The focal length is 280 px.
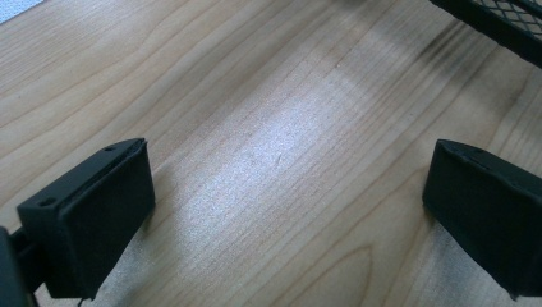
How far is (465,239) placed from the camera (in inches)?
2.70

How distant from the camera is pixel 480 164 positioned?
0.213 ft

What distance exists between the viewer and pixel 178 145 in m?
0.106

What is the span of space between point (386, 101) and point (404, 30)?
4.2 centimetres

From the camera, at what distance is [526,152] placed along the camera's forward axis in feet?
0.348

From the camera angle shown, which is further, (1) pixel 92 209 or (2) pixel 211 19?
(2) pixel 211 19

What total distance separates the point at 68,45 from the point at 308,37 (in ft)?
0.353

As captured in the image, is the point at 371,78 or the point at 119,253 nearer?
the point at 119,253

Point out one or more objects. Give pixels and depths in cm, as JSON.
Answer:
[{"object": "bare wooden table", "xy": [275, 154], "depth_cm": 10.5}]

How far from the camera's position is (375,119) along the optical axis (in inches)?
4.37

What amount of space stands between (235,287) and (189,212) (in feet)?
0.095

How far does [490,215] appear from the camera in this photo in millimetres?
62

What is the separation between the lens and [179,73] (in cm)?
11.8

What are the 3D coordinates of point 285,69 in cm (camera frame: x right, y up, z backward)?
(0.6, 3.6, -11.9)

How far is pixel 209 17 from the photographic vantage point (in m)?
0.130

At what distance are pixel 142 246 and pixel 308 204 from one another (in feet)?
0.190

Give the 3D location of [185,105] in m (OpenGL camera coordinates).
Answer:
(-0.034, 0.020, -0.112)
